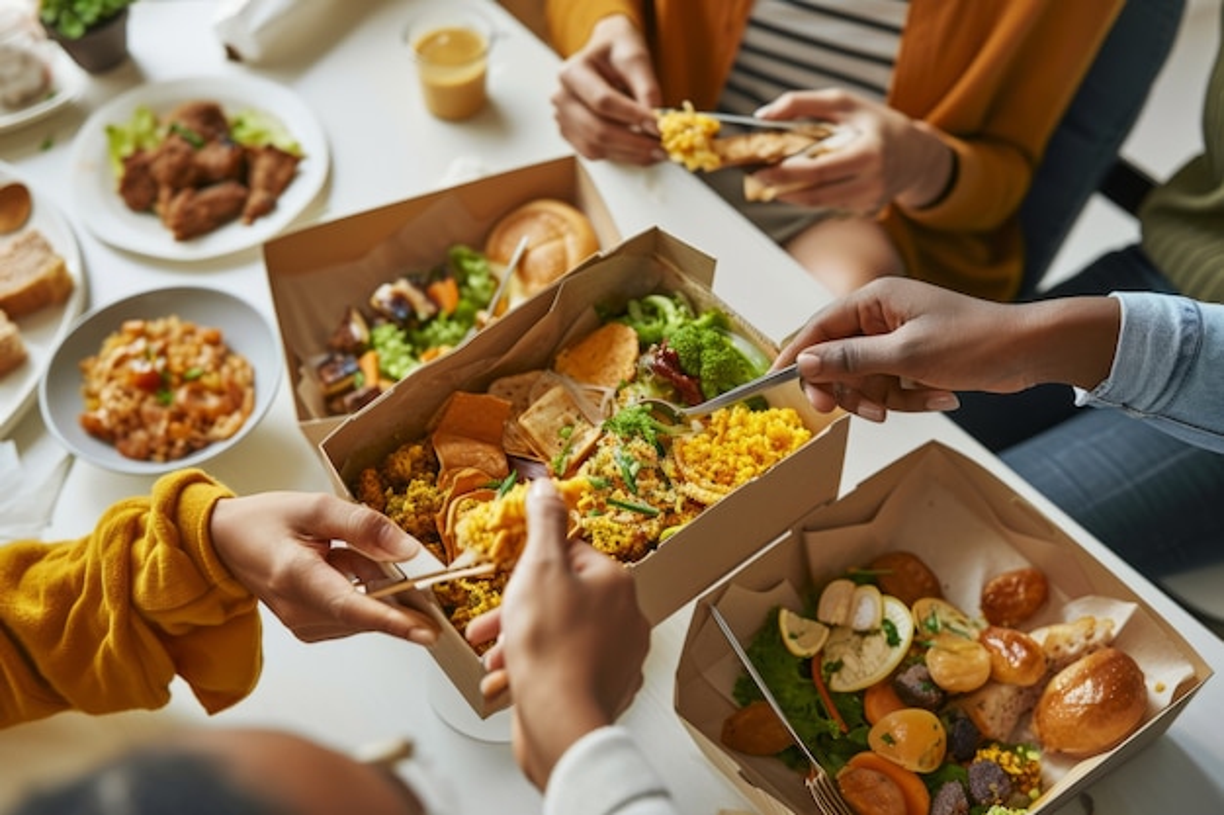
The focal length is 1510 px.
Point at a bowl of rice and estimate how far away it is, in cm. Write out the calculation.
Pixel: (161, 380)
Opposite edges: (43, 415), (276, 344)
Size in the image = sqrt((276 - 43)^2 + (415 - 344)^2) = 244 px
Real size: about 16.4 cm
Distance = focal length * real size / size in the image = 1510 * 16.4 / 244 = 101.5 cm
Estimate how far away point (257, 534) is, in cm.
84.1
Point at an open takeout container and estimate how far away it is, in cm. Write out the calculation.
Pixel: (538, 350)
Opposite edges: (343, 421), (839, 460)
Size in the image = sqrt((839 - 343)^2 + (460 - 421)^2) = 498 px
Real size: about 30.1 cm
Distance = focal length * real size / size in the image = 1510 * 30.1 / 498 = 91.3 cm
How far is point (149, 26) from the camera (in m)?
1.269
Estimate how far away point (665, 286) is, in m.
0.985
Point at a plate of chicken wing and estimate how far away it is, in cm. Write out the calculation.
Pixel: (198, 167)
Opposite edges: (75, 184), (325, 147)
Size in the image = sqrt((325 - 75)^2 + (184 - 147)^2) = 253 px
Real size: about 19.3 cm
Distance = focal length * real size / size in the image = 1510 * 19.3 / 253 = 115.2 cm
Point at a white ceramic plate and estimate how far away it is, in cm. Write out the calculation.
Pixel: (161, 102)
Opposite edges: (77, 194), (325, 137)
Size in the image = sqrt((325 - 77)^2 + (194 - 137)^2) = 254 px
Real size: about 19.4 cm
Distance = focal length * real size / size in the image = 1510 * 19.4 / 254 = 115.3 cm
